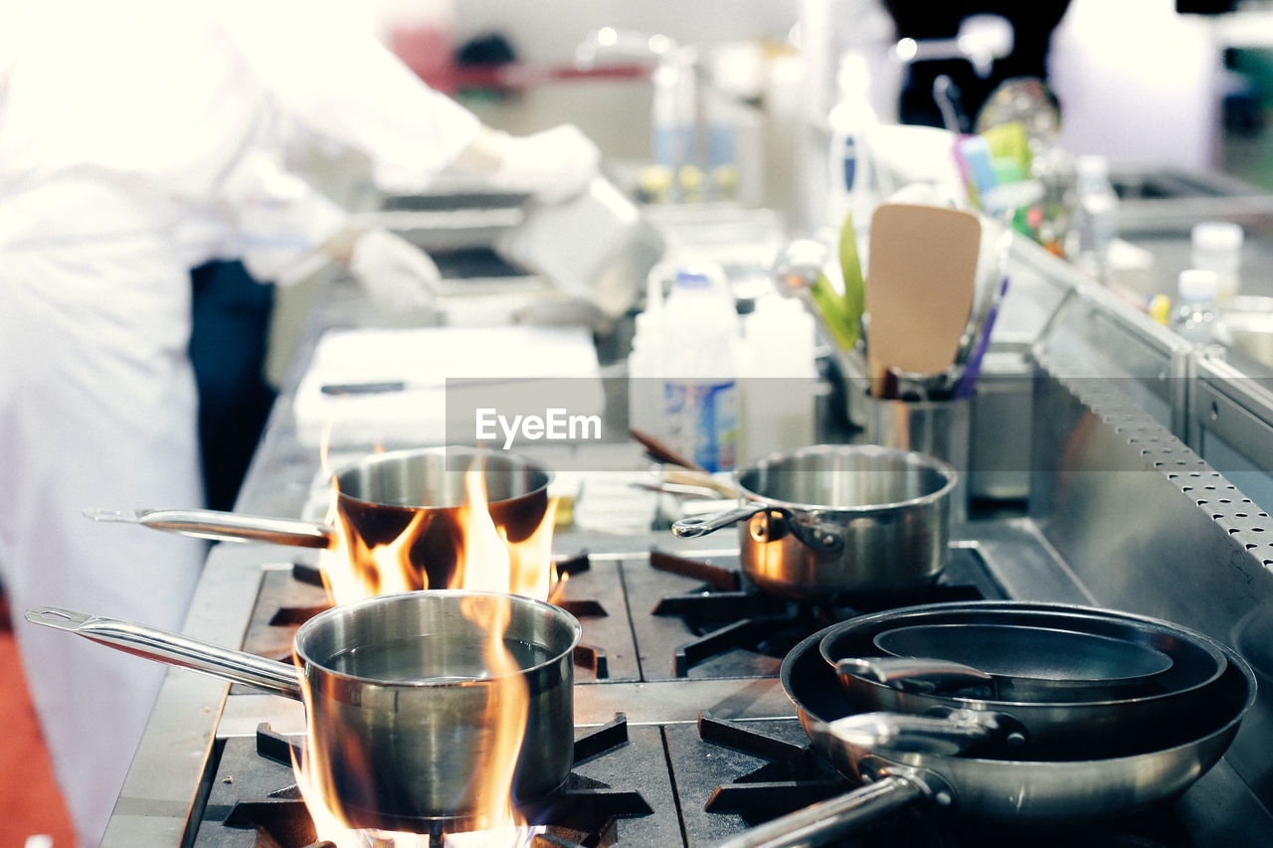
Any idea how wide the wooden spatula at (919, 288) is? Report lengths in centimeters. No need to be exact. 10
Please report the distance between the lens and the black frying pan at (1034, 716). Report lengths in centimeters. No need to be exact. 139
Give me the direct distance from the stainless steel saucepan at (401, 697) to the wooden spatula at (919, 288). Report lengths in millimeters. 747
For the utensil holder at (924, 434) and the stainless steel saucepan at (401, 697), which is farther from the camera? utensil holder
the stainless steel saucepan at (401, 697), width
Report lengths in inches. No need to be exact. 7
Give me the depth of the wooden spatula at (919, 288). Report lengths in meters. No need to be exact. 1.89
